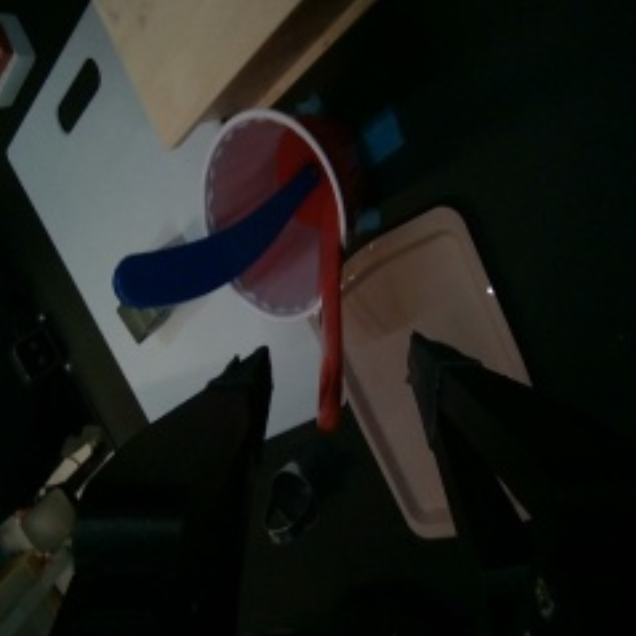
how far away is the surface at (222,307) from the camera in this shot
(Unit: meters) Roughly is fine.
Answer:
0.43
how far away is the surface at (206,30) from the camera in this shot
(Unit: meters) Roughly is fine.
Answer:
0.23
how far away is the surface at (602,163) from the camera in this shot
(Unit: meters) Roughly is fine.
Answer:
0.27
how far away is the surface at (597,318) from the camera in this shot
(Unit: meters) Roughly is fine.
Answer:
0.30
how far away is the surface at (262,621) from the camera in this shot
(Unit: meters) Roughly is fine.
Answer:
0.58
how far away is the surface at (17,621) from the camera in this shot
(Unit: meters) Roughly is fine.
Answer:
1.74
